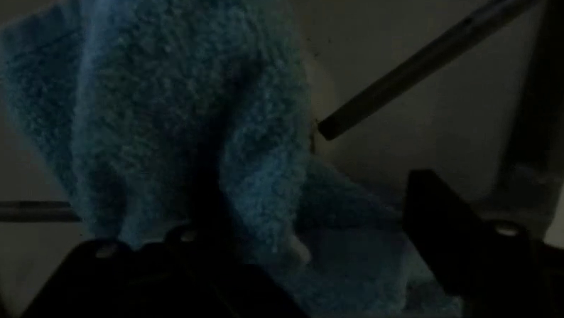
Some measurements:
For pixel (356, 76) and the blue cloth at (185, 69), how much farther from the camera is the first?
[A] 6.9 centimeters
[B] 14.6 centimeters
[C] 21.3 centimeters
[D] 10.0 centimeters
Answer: A
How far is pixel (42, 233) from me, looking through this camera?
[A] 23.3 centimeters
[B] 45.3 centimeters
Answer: A
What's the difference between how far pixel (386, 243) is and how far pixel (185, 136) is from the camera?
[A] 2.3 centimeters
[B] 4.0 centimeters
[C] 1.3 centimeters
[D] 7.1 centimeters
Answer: B
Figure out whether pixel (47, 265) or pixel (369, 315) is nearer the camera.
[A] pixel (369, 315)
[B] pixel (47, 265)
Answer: A
